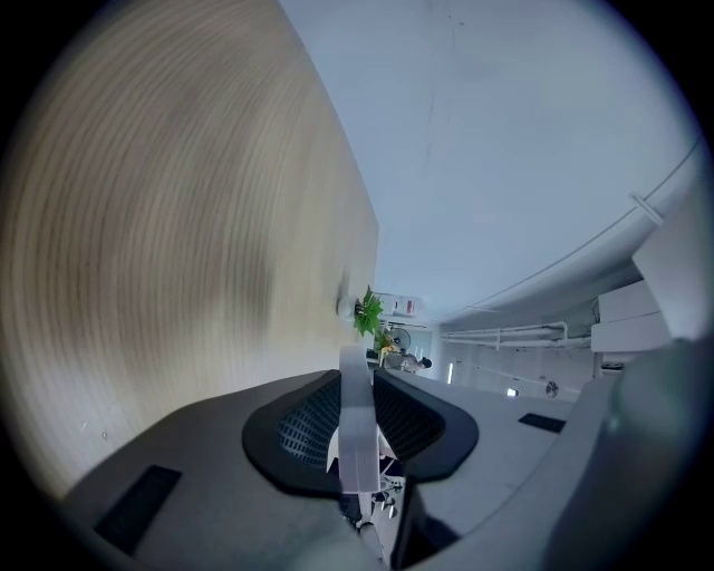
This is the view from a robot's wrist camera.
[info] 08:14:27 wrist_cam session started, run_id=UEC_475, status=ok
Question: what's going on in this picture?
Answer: it's a fisheye view, turned sideways, of a dark gripper over a light wood-grain surface, with a leafy plant, a fan, a person and white pipes in the background of a room.

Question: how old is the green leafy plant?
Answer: i can't tell the plant's age from a photo.

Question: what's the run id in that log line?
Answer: UEC_475

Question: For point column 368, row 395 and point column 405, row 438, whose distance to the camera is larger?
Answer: point column 368, row 395

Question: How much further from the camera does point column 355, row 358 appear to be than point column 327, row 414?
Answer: 1.3 inches

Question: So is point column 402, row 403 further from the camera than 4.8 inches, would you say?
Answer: no

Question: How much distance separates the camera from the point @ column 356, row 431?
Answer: 3.3 inches

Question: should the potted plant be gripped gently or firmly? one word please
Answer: gently

